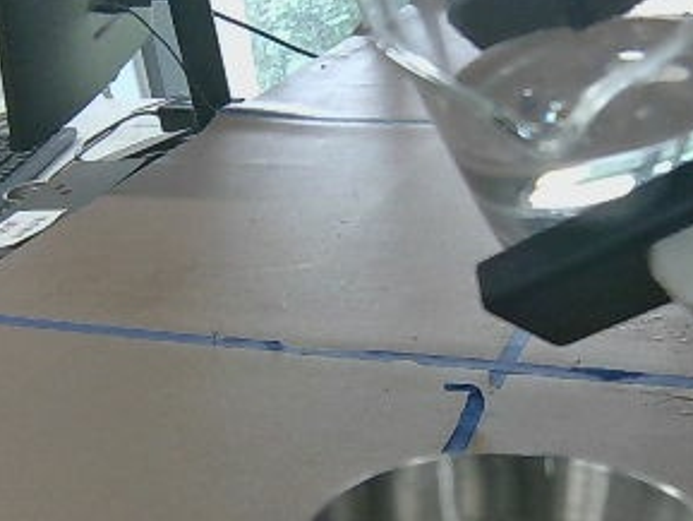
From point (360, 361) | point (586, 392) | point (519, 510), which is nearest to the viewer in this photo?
point (519, 510)

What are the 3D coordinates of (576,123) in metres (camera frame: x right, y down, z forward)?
(0.030, -0.018, 0.145)

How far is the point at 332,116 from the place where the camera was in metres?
1.041

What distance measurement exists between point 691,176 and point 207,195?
29.87 inches

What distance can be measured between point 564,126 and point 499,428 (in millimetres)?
392

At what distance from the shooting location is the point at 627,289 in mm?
152

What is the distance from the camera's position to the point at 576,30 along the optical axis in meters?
0.149

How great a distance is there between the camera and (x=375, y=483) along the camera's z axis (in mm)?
167

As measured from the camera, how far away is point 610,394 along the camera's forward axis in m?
0.537

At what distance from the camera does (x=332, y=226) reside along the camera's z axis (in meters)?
0.791

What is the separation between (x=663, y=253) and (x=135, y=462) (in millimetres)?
435

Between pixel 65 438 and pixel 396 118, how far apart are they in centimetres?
52.0

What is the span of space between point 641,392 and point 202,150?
563 millimetres

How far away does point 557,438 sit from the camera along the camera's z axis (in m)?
0.509

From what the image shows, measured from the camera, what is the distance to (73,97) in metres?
1.014

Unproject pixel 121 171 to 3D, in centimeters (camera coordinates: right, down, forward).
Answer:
(-21.2, -8.3, 108.0)

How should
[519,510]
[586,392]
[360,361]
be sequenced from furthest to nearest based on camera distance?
[360,361] > [586,392] > [519,510]

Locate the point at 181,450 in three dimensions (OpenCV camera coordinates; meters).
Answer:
(-0.081, 0.093, 0.548)

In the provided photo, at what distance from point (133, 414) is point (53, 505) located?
3.11 inches

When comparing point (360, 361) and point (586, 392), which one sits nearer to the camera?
point (586, 392)

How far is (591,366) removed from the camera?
56.5cm

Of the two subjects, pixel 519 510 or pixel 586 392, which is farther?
pixel 586 392
